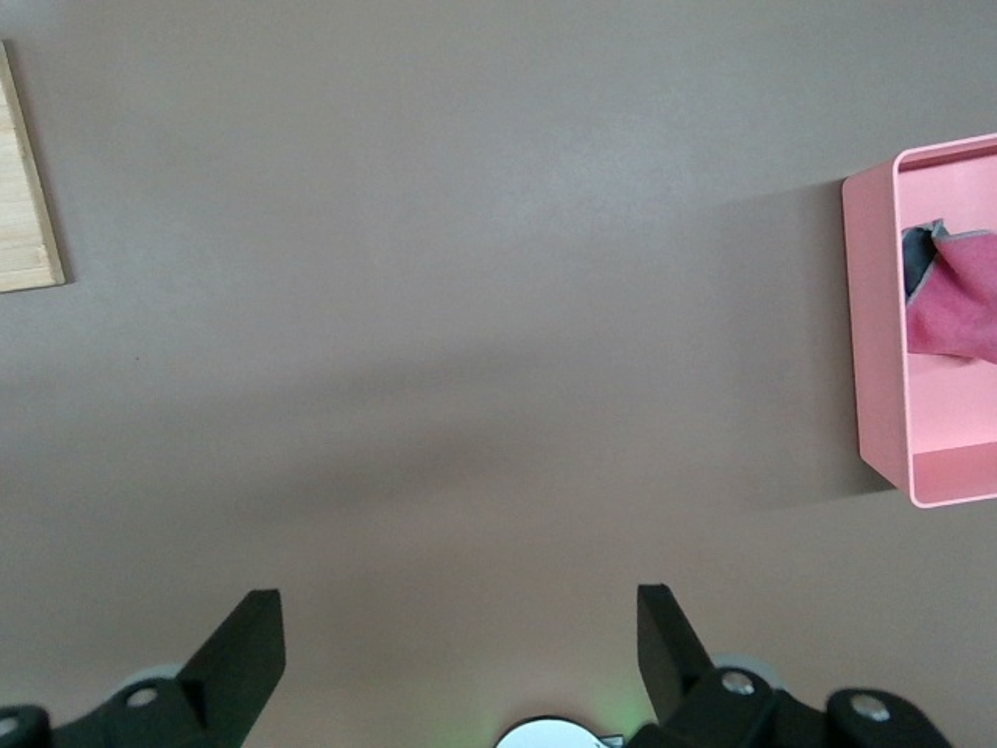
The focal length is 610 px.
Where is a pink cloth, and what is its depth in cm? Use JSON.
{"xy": [954, 303], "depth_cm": 58.0}
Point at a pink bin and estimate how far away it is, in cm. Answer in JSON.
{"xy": [926, 405], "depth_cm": 62.8}
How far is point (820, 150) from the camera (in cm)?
59.0
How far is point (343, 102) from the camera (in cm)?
59.3
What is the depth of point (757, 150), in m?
0.592
